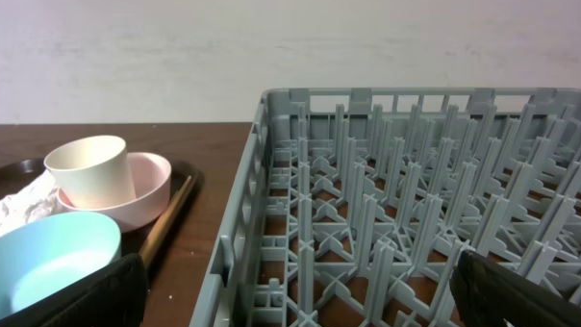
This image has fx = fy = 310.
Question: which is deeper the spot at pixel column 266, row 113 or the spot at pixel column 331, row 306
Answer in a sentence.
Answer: For the spot at pixel column 266, row 113 versus the spot at pixel column 331, row 306, the deeper object is the spot at pixel column 266, row 113.

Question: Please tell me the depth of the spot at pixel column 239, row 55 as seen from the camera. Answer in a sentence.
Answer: The spot at pixel column 239, row 55 lies at roughly 559 millimetres from the camera.

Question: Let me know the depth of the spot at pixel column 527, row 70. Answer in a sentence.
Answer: The distance from the camera to the spot at pixel column 527, row 70 is 547 millimetres.

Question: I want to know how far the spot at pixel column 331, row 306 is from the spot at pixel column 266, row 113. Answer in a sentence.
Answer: Measured point to point, the spot at pixel column 331, row 306 and the spot at pixel column 266, row 113 are 269 millimetres apart.

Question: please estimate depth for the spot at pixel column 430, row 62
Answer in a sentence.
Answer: In this image, the depth of the spot at pixel column 430, row 62 is roughly 550 millimetres.

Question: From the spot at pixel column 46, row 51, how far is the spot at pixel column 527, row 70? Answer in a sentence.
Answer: The actual distance between the spot at pixel column 46, row 51 and the spot at pixel column 527, row 70 is close to 862 millimetres.

